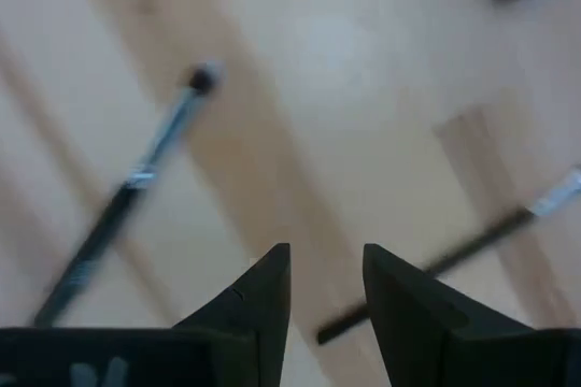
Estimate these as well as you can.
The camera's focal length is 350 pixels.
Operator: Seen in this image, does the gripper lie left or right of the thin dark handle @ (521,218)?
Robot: left
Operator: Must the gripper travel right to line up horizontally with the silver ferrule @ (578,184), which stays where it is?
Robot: yes
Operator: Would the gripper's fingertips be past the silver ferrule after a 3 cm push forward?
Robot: no
